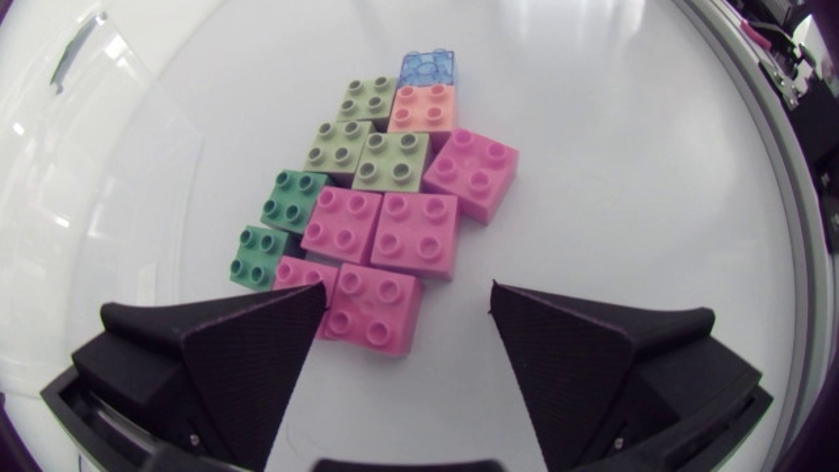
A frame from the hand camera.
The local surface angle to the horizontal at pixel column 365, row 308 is 3°.
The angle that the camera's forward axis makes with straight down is 22°.
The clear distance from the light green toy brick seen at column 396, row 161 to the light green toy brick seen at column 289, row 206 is 1.5 centimeters.
